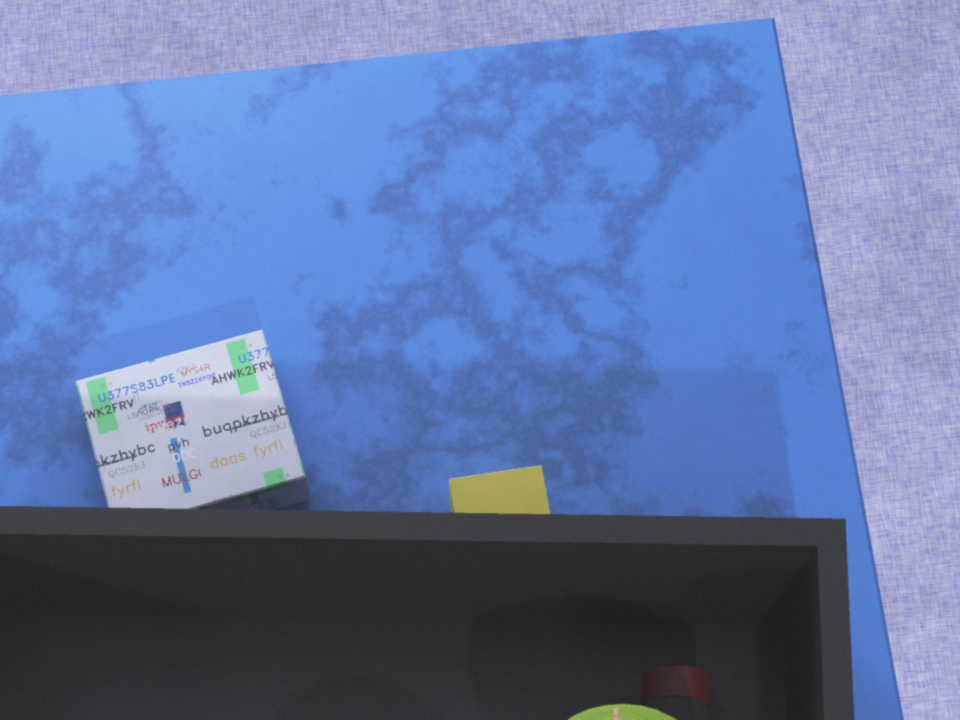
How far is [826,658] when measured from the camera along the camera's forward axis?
97.5 cm

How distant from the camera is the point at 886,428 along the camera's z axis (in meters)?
1.961

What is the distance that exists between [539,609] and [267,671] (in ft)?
0.408

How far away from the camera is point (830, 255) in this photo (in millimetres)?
2017

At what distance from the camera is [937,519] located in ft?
6.339

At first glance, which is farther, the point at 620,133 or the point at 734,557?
the point at 620,133

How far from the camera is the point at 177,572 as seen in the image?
103.9 centimetres

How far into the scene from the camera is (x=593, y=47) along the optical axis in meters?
1.215

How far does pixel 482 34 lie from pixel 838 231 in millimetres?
347

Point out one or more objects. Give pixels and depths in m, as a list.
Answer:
- box (195, 431): 1.104 m

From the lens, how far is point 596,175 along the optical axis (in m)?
1.188

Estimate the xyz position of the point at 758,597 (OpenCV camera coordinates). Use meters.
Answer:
(0.120, 0.103, 1.061)

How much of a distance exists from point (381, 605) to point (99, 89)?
0.306 metres

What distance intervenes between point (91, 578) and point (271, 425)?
0.111 meters

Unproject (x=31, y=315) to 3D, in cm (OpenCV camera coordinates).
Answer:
(-21.2, -2.1, 116.0)

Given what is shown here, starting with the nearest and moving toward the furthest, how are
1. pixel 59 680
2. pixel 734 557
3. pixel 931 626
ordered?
pixel 734 557 < pixel 59 680 < pixel 931 626

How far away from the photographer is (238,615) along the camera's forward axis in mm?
1099

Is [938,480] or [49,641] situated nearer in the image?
[49,641]
